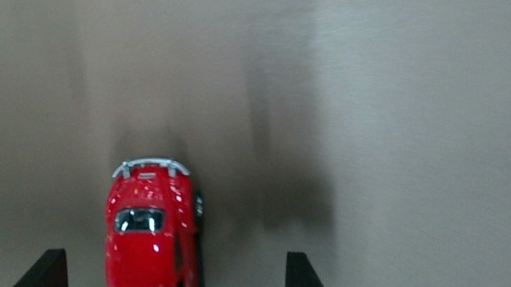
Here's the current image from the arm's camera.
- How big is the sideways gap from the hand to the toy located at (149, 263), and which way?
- 1.2 cm left or so.
